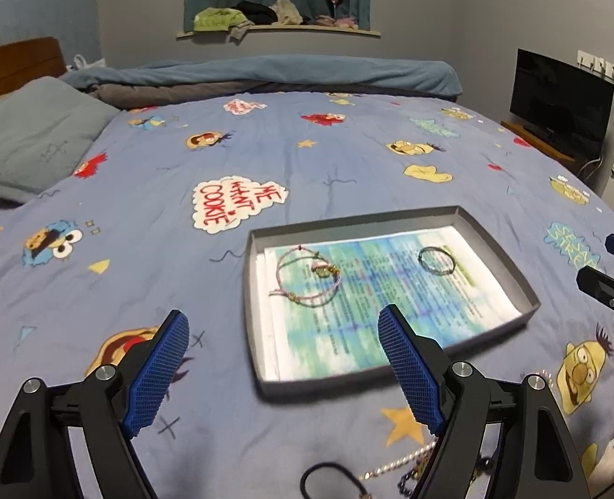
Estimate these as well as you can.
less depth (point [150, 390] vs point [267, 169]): point [150, 390]
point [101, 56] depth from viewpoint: 57 inches
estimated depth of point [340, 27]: 73 inches
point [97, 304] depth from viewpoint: 10 inches
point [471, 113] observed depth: 38 inches
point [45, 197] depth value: 16 inches
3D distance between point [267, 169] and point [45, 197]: 19 inches
